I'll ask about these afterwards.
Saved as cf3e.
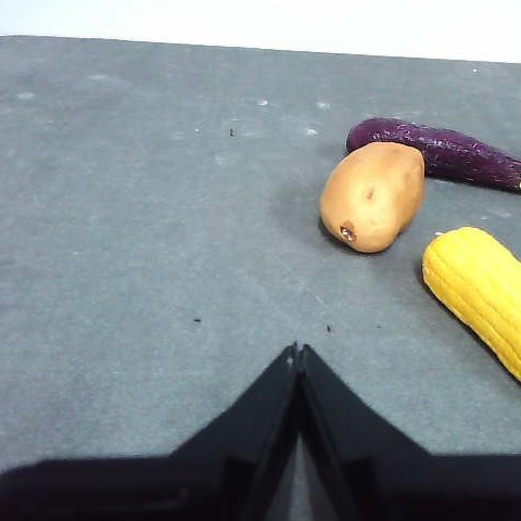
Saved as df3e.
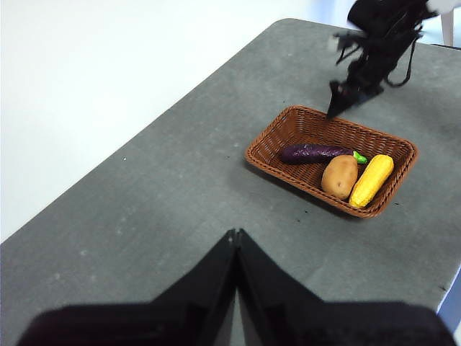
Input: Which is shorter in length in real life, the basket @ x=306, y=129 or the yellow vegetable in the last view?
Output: yellow vegetable
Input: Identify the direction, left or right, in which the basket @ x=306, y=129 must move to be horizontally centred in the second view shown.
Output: left
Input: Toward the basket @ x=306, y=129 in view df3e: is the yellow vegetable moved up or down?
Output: up
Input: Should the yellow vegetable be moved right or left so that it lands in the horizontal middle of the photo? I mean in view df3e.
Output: left
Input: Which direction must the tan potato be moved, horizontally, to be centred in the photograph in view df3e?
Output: left
